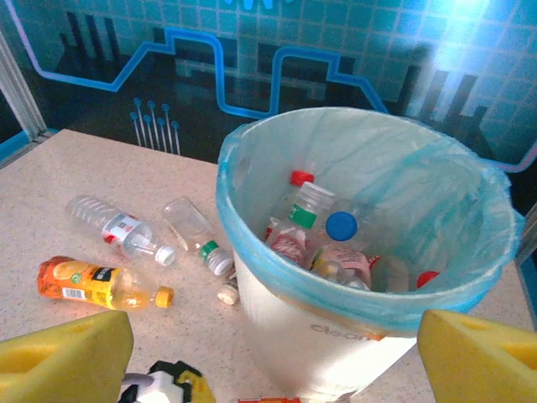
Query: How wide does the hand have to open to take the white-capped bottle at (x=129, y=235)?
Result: 6.1 centimetres
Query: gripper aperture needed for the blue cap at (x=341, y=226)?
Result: 3.2 centimetres
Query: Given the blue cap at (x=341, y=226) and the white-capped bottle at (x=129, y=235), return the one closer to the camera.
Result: the blue cap
